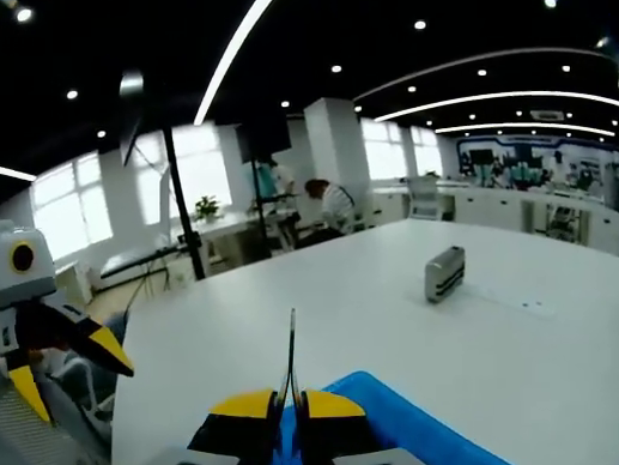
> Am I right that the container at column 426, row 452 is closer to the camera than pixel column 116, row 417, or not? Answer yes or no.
Yes.
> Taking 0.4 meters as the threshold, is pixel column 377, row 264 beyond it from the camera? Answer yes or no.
Yes.
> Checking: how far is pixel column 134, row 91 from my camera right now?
52.1 centimeters.
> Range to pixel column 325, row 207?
207.8 centimeters.
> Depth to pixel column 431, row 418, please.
12.4 centimeters.
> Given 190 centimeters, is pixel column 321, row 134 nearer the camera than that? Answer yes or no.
No.
